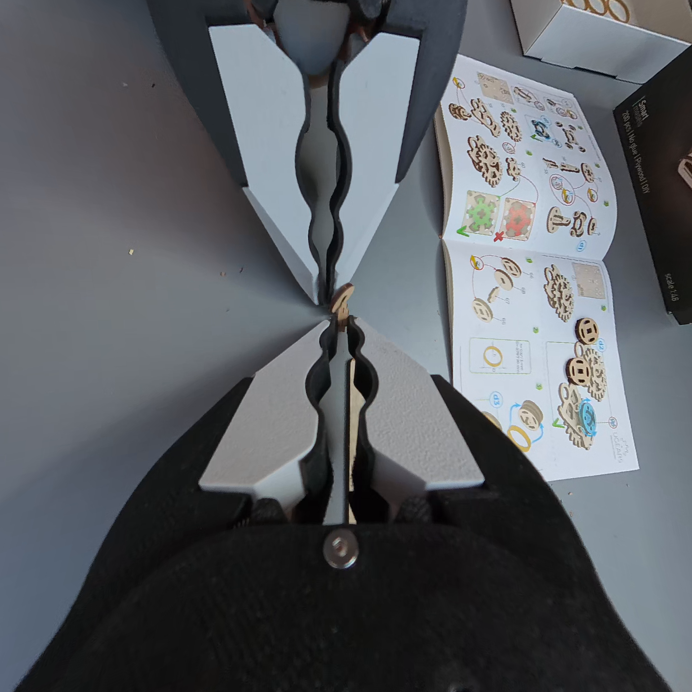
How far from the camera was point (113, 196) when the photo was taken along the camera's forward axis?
139mm

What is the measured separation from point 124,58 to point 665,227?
1.262ft

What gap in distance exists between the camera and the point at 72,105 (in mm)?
140

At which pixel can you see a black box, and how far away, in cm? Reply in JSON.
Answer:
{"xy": [659, 187], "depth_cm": 23.5}

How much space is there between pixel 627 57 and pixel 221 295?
15.49 inches

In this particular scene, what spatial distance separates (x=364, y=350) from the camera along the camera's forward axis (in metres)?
0.108

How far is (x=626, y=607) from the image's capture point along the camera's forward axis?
181 millimetres

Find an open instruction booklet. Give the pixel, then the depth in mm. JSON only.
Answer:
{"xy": [524, 262], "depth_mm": 199}

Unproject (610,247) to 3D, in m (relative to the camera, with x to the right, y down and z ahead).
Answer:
(0.210, -0.079, 0.231)

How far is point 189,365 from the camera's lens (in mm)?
137

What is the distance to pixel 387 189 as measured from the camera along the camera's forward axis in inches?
4.58

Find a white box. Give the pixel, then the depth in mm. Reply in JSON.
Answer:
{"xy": [584, 34], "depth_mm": 227}

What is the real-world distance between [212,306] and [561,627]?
15.3 cm

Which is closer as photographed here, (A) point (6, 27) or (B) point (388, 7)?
(B) point (388, 7)

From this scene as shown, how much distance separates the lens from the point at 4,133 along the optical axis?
13.1cm

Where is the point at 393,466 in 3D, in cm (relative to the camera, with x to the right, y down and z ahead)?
(1.1, 2.8, 6.8)

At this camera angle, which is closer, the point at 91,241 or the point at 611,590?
the point at 91,241

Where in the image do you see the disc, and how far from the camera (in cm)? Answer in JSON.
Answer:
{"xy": [342, 296], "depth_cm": 14.6}

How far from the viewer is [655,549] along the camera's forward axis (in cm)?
19.4

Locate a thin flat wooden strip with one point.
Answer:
[352,412]

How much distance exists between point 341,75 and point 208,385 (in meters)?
0.131

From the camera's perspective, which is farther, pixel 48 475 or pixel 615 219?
pixel 615 219
